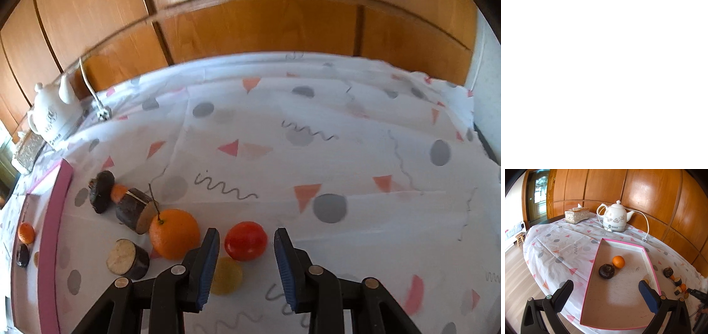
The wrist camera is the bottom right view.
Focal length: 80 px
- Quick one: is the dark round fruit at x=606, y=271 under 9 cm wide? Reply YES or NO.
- YES.
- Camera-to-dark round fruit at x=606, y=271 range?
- About 19.5 cm.
